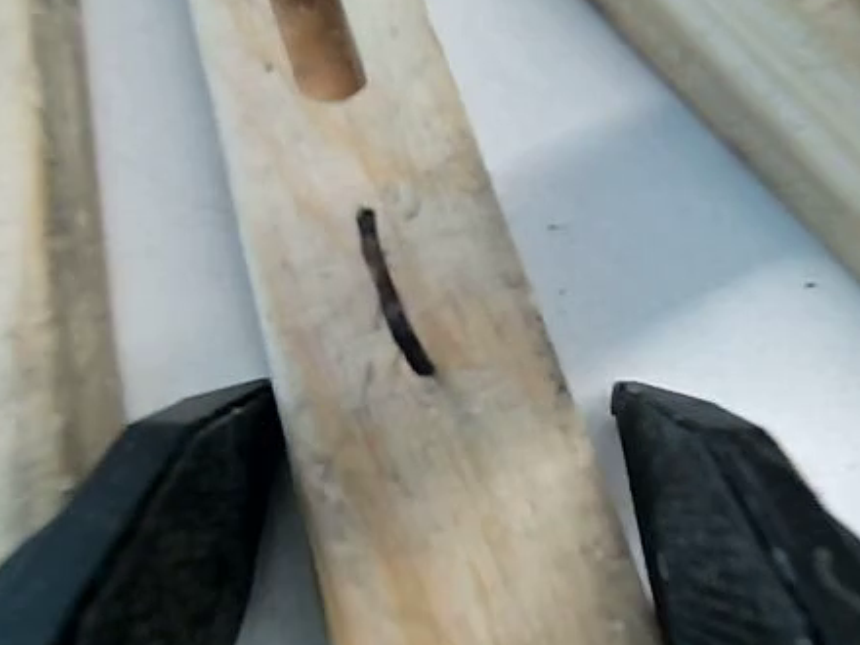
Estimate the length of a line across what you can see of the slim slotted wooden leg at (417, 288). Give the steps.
Physical span: about 3.8 cm
Edges: (262, 322), (519, 266)
Span in the image = sqrt((519 - 262)^2 + (322 - 266)^2) = 263 px
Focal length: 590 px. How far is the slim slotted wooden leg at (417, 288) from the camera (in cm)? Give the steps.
Distance = focal length * physical span / span in the image = 590 * 3.8 / 263 = 8.5 cm
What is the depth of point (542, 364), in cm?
8.3
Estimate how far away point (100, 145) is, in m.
0.114
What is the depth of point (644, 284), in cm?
10.6
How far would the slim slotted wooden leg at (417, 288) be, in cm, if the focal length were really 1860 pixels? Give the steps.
Distance = focal length * physical span / span in the image = 1860 * 3.8 / 263 = 26.9 cm
